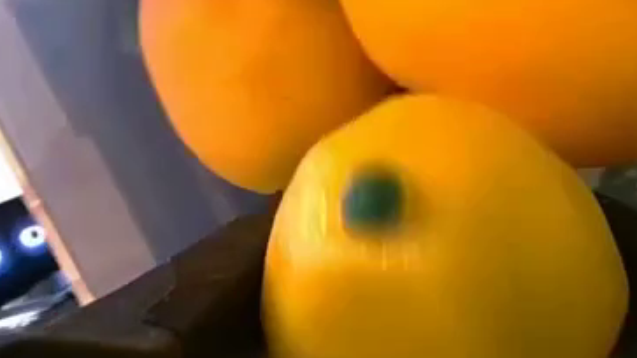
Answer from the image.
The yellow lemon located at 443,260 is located 2 inches from the end effector's fingertips.
